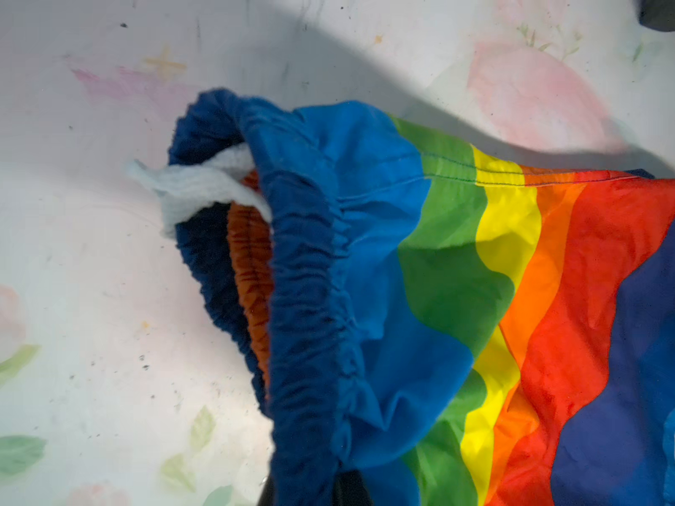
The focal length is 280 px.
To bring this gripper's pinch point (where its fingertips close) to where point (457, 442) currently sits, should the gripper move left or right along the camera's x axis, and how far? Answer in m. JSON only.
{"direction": "right", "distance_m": 0.088}

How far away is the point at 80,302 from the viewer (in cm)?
15.5

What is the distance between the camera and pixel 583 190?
26.0 centimetres

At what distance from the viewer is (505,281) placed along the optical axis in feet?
0.701

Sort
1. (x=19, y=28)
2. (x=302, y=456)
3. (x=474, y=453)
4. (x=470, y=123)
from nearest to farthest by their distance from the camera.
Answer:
(x=302, y=456)
(x=19, y=28)
(x=474, y=453)
(x=470, y=123)

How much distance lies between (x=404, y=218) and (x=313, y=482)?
0.405 feet

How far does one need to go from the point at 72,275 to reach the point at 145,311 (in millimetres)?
44

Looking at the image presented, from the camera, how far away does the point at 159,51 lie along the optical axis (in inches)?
6.42

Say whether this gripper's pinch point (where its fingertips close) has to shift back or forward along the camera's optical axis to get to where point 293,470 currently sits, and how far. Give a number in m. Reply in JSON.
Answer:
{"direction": "back", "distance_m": 0.027}

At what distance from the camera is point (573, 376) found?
250 millimetres

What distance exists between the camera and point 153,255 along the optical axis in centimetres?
16.7

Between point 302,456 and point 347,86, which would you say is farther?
point 347,86

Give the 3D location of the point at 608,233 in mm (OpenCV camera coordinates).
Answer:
(228, -14, 266)

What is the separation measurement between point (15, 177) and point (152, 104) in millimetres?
82

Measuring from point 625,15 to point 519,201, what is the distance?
0.562 feet

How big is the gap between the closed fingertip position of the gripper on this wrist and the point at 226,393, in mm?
123

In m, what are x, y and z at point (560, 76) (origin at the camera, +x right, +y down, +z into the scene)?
(0.173, -0.129, 0.253)

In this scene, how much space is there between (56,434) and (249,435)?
120 mm

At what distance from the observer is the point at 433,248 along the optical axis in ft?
0.663

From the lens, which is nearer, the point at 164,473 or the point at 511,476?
the point at 164,473

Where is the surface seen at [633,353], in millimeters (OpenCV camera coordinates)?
(245, 79, 256)

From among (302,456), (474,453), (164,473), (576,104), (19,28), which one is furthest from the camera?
(576,104)

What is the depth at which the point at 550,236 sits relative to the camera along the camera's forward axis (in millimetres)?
252

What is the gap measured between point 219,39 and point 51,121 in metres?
0.104

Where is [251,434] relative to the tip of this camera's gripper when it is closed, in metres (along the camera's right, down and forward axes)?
(-0.053, 0.065, 0.103)

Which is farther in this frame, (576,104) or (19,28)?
(576,104)

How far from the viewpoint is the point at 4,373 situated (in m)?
0.144
